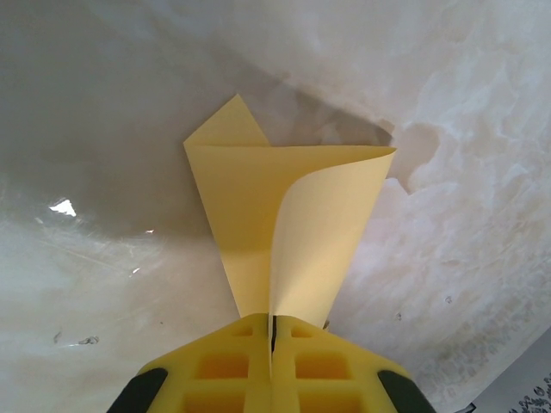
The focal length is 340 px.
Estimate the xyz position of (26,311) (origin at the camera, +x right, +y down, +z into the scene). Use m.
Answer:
(-0.067, 0.028, 0.092)

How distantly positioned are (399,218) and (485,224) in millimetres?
86

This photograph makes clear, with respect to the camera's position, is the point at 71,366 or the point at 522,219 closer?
the point at 71,366

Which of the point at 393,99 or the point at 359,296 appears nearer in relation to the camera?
the point at 393,99

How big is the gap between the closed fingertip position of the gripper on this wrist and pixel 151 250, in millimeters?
43

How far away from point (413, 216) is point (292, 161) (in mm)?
88

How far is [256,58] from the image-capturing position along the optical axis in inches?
3.29

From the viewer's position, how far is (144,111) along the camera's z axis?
7.8 cm

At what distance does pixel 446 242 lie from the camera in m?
0.19

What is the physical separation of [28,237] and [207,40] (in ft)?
0.21

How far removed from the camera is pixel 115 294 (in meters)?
0.10

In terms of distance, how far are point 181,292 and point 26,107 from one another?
71mm

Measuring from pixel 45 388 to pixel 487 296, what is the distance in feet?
1.02

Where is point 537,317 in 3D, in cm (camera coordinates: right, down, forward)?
(34.9, 14.0, 43.6)

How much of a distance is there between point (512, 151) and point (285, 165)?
0.454 ft

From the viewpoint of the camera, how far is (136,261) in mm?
100

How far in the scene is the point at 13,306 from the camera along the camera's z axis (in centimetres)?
9.0

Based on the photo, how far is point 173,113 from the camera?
3.21 inches

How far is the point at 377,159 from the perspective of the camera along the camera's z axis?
11.3cm

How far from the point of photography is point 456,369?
0.38 metres

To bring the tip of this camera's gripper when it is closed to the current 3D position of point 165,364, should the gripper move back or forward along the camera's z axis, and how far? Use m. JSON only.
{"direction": "back", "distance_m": 0.028}

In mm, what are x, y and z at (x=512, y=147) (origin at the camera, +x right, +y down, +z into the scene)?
(121, -31, 166)

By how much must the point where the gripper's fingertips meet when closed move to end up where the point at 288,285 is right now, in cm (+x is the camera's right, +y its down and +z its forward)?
(0.5, -0.9, 1.7)

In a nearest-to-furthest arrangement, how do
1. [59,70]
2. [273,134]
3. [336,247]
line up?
[59,70] → [273,134] → [336,247]

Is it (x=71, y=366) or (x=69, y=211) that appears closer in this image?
(x=69, y=211)

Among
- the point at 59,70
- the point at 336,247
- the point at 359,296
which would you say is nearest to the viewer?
the point at 59,70

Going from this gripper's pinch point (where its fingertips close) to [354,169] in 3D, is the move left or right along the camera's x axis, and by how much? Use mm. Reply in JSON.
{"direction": "right", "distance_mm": 25}
